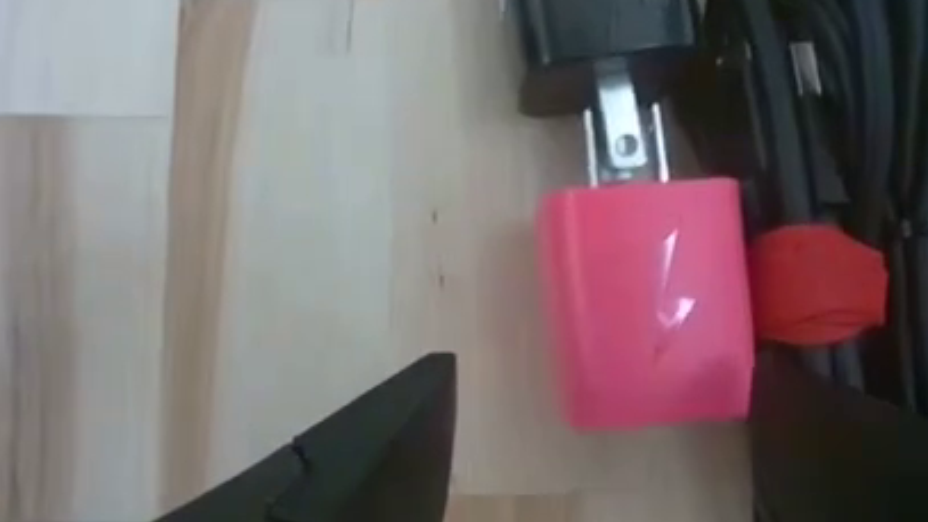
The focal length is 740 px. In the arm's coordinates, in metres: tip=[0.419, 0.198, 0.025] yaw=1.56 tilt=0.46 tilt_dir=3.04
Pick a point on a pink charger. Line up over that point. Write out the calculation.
Pink charger: pixel (646, 302)
Spot straight below the gripper: (600, 376)
Offset right in the image ≈ 0.007 m
Offset up in the image ≈ 0.011 m
Image right, in the arm's axes = (cos(yaw), sin(yaw)) = (cos(1.56), sin(1.56)) = (0.011, 1.000)
Image up, in the arm's axes = (-sin(yaw), cos(yaw)) = (-1.000, 0.011)
Move = offset right × image right + offset up × image up = 0.007 × (0.011, 1.000) + 0.011 × (-1.000, 0.011) = (-0.011, 0.007) m
New position = tip + move = (0.419, 0.198) + (-0.011, 0.007) = (0.408, 0.205) m
Length of the move = √((-0.011)² + 0.007²) = 0.013 m
Lined up before the move (within 0.02 m)? 0.013 < 0.02, so yes
